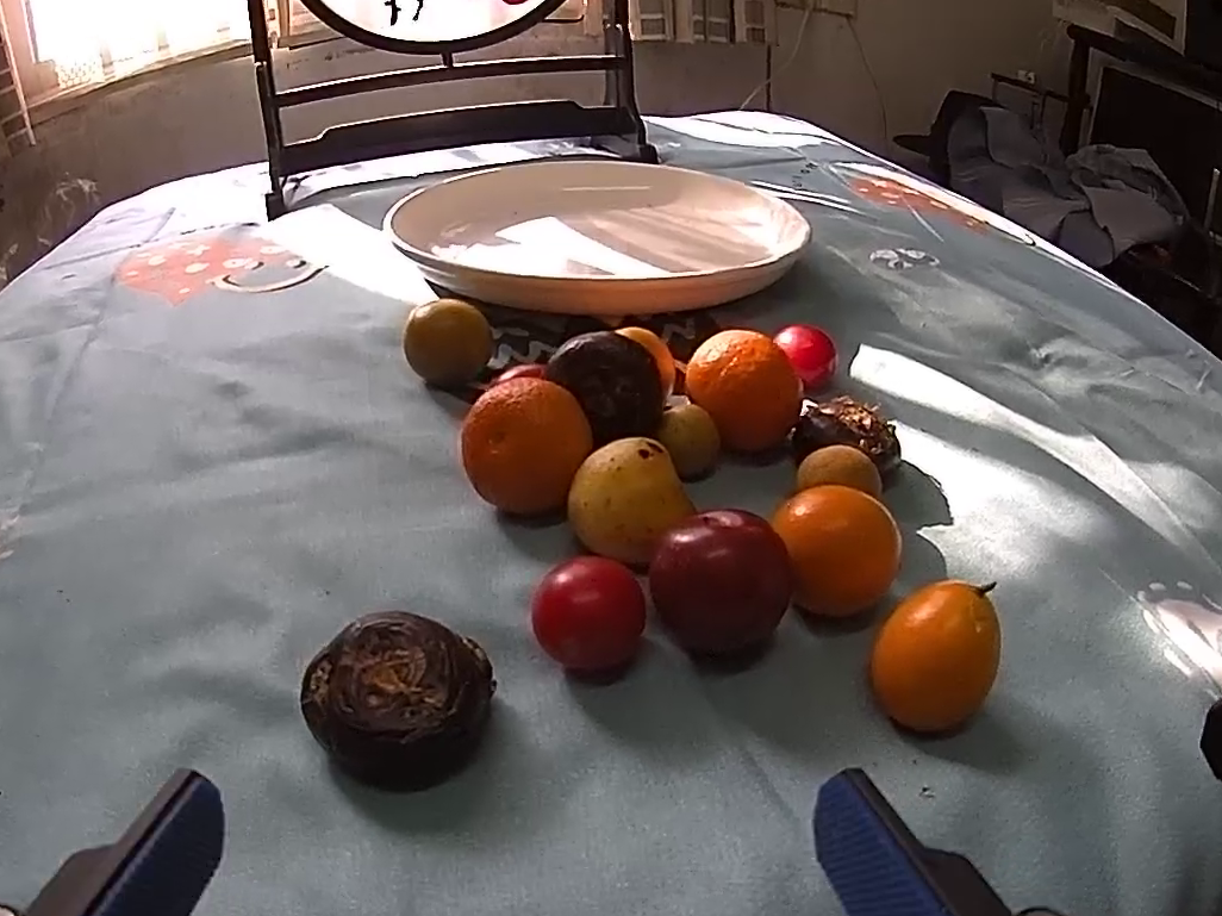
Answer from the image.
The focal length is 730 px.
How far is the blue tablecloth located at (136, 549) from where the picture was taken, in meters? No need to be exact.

0.25 m

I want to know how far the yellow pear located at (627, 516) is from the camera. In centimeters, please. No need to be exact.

21 cm

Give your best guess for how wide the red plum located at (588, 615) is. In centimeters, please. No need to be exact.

3 cm

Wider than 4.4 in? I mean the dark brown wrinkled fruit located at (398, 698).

no

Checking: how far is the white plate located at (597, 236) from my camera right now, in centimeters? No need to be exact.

44 cm

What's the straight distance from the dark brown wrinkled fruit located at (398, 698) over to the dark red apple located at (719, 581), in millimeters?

84 mm

